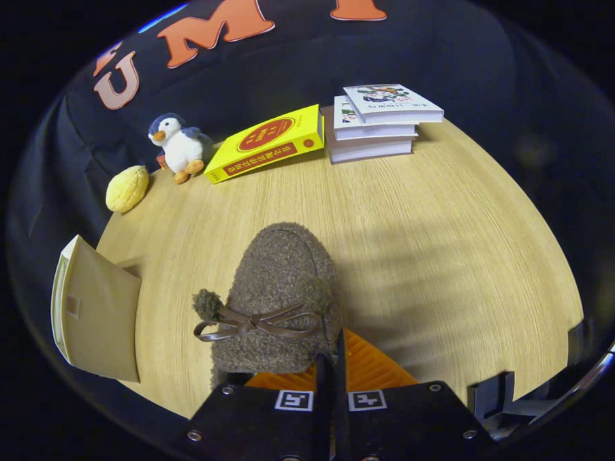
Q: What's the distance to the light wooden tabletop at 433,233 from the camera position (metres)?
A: 0.26
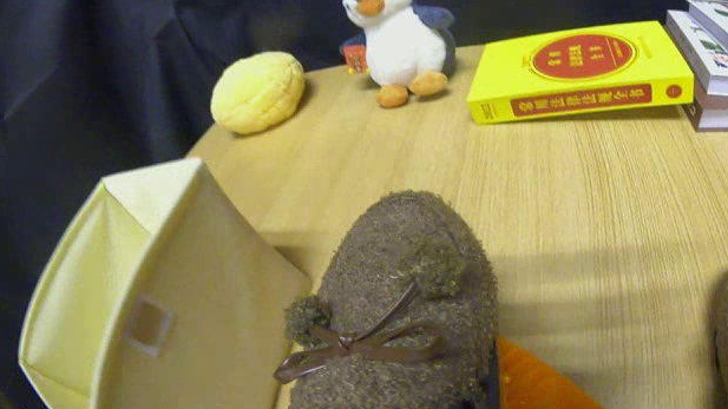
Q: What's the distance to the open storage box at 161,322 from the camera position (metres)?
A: 0.21
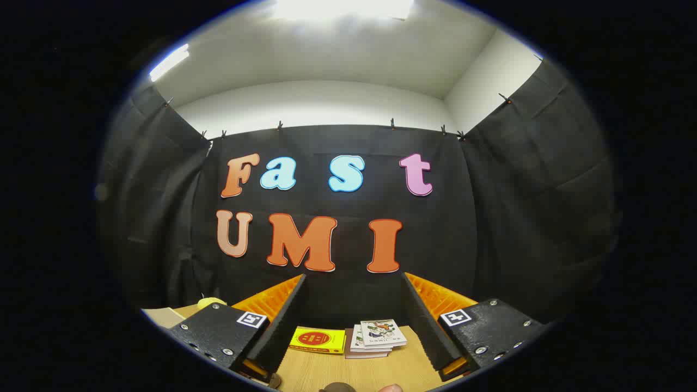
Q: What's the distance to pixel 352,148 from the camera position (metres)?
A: 0.91
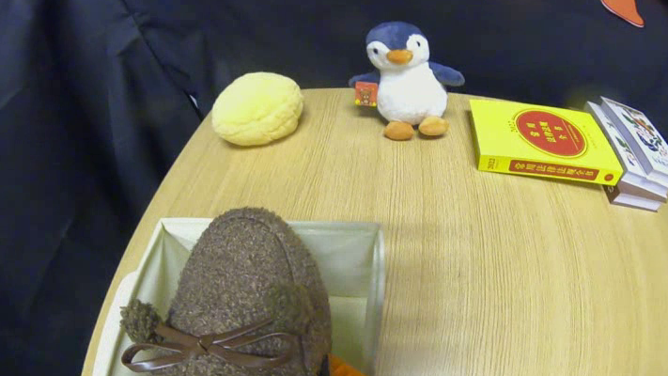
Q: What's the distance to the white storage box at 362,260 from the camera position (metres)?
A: 0.24
